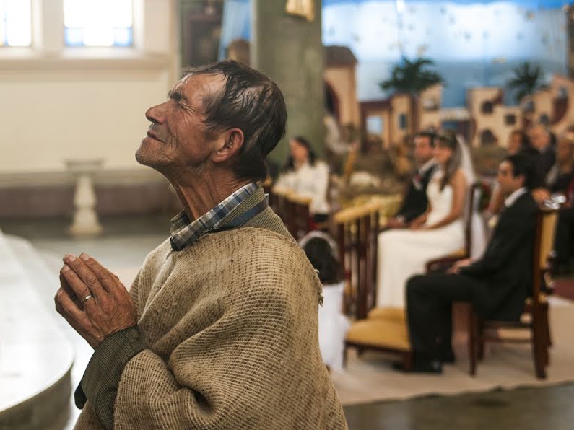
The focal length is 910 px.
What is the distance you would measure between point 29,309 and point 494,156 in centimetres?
992

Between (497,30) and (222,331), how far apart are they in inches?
557

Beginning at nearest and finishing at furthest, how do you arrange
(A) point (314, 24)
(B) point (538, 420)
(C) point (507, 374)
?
(B) point (538, 420) < (C) point (507, 374) < (A) point (314, 24)

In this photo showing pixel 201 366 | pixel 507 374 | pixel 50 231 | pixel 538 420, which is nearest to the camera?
pixel 201 366

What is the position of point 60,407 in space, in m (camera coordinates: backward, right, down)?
(-4.64, -1.16, 0.98)

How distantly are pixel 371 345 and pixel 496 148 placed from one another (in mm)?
8651

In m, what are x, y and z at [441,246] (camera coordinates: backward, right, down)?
(-7.95, 1.35, 0.27)

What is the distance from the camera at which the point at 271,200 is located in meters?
8.05

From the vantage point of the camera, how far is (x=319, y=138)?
38.1ft

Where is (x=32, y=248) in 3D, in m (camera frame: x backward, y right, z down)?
(-10.75, -3.02, 0.40)

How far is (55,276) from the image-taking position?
9.26 m

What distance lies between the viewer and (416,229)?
8.04 metres

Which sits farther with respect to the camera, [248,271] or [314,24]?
[314,24]

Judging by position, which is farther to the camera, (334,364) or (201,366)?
(334,364)

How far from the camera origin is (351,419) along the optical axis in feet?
18.0

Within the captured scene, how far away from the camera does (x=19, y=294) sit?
6.81m

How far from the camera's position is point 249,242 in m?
1.89

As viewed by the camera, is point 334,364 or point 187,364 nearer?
point 187,364

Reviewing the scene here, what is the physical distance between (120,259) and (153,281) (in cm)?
895

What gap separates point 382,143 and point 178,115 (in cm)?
1254

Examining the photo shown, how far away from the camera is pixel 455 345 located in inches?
290

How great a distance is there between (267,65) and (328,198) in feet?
6.35

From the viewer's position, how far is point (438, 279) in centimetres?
654
